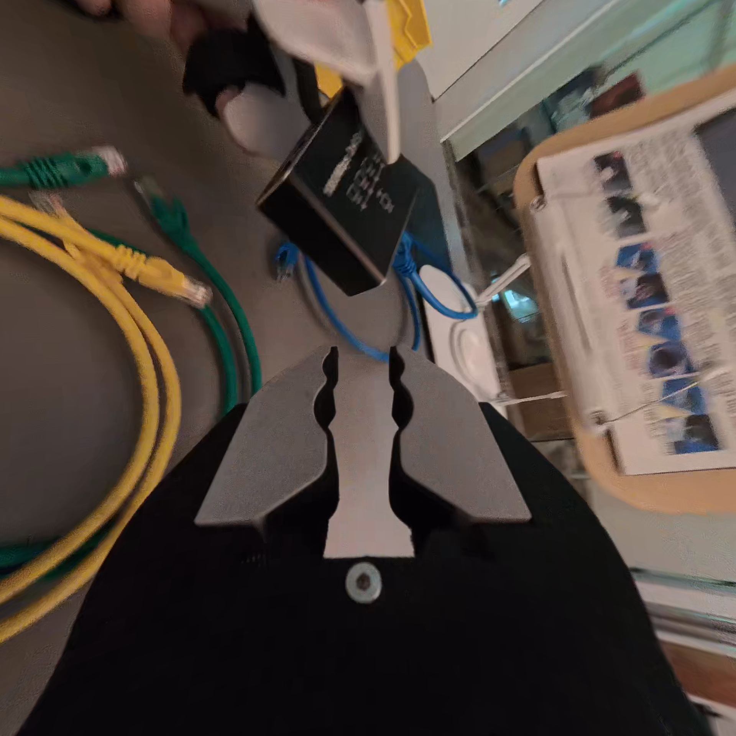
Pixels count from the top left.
Say the depth of the surface at (103, 308). Say it as you would aloud. One hundred forty-five millimetres
Is the surface at (385, 338) nearer to the point the photo was taken from than the surface at (48, 610)? (Y/N) N
How far apart are the surface at (681, 0) and the surface at (48, 610) in real space, point to point? Say it as you would aloud. Four thousand six hundred fifty-six millimetres
The surface at (103, 308) is how far from the surface at (696, 559)? Say it as you would aloud. Four thousand four hundred seventy-three millimetres
Based on this photo, what's the distance between the surface at (365, 218) and the surface at (385, 338)? Say it as you would aloud. One hundred sixty-one millimetres
What's the distance from my viewpoint to the surface at (306, 7)? Say it as you would aloud. One hundred sixteen millimetres
